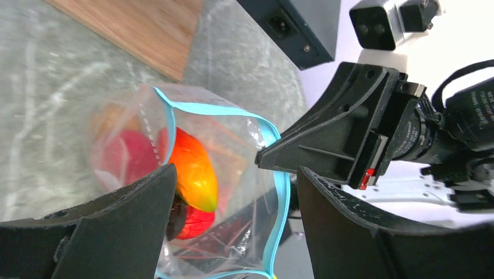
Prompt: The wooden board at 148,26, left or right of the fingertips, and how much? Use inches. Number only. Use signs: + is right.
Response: -6.6

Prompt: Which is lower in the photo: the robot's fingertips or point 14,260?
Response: point 14,260

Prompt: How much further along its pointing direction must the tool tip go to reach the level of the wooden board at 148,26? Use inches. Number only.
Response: 13.6

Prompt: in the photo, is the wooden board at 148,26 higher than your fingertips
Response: yes

